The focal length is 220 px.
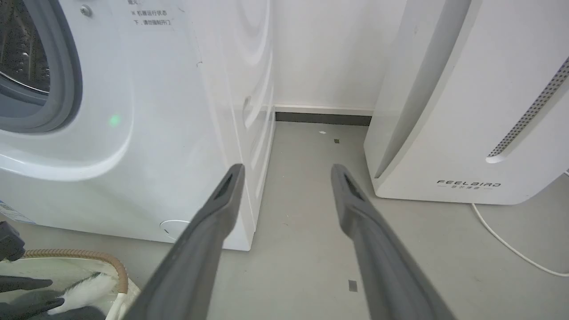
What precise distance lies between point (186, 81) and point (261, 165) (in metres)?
0.364

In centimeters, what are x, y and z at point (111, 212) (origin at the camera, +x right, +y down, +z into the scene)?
(-31.8, 10.1, 39.6)

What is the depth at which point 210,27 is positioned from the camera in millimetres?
195

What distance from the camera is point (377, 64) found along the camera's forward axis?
661 mm

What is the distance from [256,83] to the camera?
0.433m

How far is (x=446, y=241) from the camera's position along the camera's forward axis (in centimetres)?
50.6

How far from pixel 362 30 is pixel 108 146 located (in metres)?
0.650

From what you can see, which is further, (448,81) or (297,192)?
(297,192)

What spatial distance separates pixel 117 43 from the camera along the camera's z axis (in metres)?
0.197

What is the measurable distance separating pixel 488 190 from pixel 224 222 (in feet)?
2.209

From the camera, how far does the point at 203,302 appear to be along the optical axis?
2.44 inches

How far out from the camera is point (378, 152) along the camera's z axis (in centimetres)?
56.3

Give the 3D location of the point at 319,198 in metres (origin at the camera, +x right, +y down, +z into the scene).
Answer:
(0.097, 0.111, 0.598)

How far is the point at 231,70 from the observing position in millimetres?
269

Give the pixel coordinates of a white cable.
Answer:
(511, 249)

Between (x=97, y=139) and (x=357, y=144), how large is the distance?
68.6 centimetres

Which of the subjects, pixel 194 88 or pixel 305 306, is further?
pixel 305 306

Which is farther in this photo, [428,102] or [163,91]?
[428,102]
